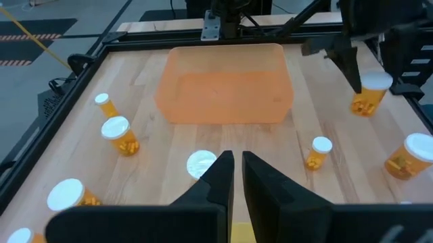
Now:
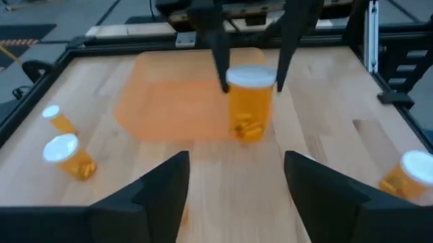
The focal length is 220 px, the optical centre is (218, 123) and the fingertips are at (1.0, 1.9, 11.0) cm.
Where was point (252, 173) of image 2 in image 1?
[273, 153]
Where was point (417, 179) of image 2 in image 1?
[419, 157]
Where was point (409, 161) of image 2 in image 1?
[412, 142]
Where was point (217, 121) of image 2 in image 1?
[244, 106]
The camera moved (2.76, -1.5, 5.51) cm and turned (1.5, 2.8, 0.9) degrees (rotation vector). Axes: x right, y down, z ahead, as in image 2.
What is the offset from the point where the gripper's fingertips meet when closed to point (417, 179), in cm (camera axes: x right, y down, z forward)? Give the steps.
Same point in image 1: (419, 157)
Lens distortion: small
With the camera's turn undone = (419, 157) rotated by (-1.5, -2.8, -0.9) degrees = (401, 158)
Disparity in y = 158 - 179 = -21 px
Pixels from centre = 158 - 123 = 35 px
Depth = (focal length · move down - pixels from centre · move ahead) / disparity = (220 · (-1.5) - 35 · 5.51) / (-21) = (-330 - 192.85) / (-21) = -522.85 / (-21) = 24.9 cm
Right of the camera ≈ 22.8 cm
Down from the camera ≈ 6.4 cm
From the fingertips = (right, down, depth) - fingertips = (22.8, 6.4, 24.9) - (1.0, 1.9, 11.0) = (21.8, 4.5, 13.9) cm
Is that point where the fingertips would close? no
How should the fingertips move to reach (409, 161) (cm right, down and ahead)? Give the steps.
Same point in image 1: (412, 142)
Lens distortion: small
With the camera's turn undone = (412, 142) rotated by (-1.5, -2.8, -0.9) degrees = (394, 144)
Disparity in y = 144 - 161 = -17 px
Pixels from centre = 144 - 123 = 21 px
Depth = (focal length · move down - pixels from centre · move ahead) / disparity = (220 · (-1.5) - 21 · 5.51) / (-17) = (-330 - 115.71) / (-17) = -445.71 / (-17) = 26.2 cm
Right of the camera ≈ 23.1 cm
Down from the camera ≈ 4.6 cm
From the fingertips = (right, down, depth) - fingertips = (23.1, 4.6, 26.2) - (1.0, 1.9, 11.0) = (22.1, 2.7, 15.2) cm
Is that point where the fingertips would close? no
